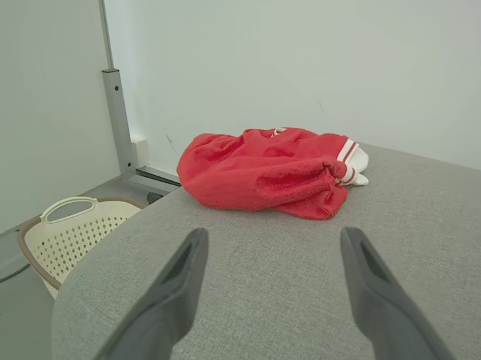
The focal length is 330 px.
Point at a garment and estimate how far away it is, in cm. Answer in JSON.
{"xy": [283, 169], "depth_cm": 31.2}
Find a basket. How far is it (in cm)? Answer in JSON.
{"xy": [56, 241], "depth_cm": 72.9}
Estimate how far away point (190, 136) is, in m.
0.953
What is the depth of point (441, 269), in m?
0.283
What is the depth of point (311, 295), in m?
0.264
